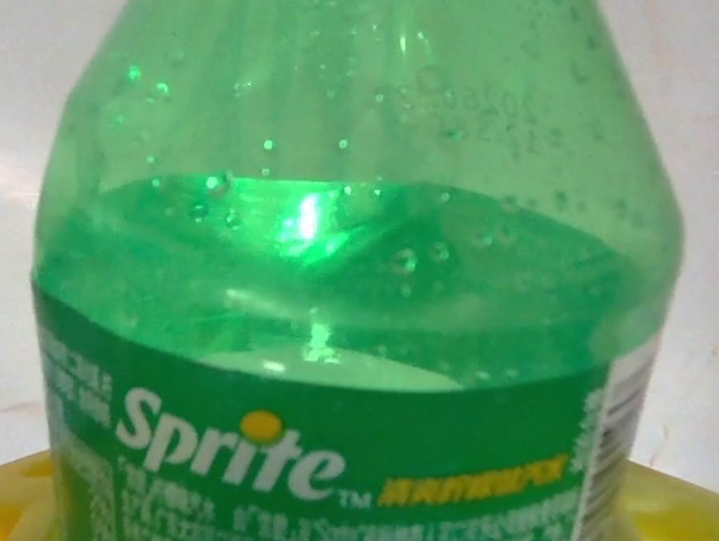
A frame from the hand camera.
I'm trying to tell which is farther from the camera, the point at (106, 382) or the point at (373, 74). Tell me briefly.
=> Probably the point at (373, 74).
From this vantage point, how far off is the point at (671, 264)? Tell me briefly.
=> Close to 15.9 centimetres.
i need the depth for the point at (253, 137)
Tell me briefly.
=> Close to 14.1 centimetres.
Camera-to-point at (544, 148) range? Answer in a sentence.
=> That's 14.7 centimetres.
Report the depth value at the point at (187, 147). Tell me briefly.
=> 14.1 centimetres.
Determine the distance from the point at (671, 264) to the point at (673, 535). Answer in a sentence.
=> That's roughly 9.7 centimetres.
